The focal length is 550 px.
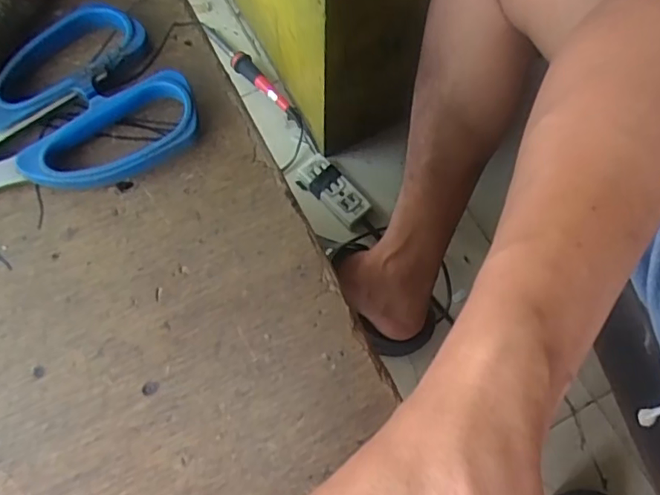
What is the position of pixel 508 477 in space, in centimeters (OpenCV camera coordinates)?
(4.5, 5.8, 14.0)

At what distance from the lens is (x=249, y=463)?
202mm

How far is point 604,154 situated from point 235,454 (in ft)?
0.598

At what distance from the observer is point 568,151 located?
0.218 meters

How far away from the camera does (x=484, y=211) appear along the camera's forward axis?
732 millimetres

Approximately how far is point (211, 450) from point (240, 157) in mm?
121

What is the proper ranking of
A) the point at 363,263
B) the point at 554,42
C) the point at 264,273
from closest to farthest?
the point at 264,273
the point at 554,42
the point at 363,263

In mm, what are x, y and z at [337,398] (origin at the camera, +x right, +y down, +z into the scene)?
(3, 58, 211)

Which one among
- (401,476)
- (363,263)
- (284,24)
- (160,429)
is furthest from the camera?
(284,24)

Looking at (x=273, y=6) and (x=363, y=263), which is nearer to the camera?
(x=363, y=263)

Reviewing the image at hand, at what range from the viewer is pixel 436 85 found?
498 millimetres

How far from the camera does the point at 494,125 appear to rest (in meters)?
0.494

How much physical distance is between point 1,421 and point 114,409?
4.1 centimetres

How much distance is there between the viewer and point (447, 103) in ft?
1.596

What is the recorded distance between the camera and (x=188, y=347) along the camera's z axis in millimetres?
216

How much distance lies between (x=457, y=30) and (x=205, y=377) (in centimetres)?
36.8

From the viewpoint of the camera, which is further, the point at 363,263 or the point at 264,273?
the point at 363,263

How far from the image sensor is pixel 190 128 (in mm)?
233

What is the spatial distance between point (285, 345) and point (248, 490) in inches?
2.11

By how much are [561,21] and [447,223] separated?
210 millimetres

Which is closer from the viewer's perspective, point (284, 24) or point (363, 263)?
point (363, 263)

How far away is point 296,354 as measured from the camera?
21.5cm

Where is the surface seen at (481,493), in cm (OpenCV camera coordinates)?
(3.7, 6.0, 13.5)
